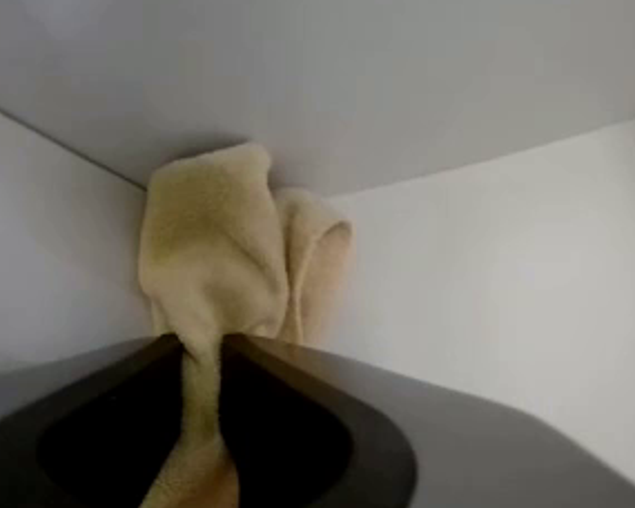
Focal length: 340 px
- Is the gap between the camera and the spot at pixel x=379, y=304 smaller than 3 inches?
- no
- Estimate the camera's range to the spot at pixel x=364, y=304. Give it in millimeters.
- around 144 millimeters
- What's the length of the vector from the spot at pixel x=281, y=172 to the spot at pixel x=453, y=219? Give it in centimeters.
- around 7.4 centimeters
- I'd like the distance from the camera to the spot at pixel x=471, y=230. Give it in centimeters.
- around 14.4 centimeters
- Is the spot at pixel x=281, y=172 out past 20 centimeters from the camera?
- no
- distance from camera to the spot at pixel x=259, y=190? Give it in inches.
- around 4.5 inches
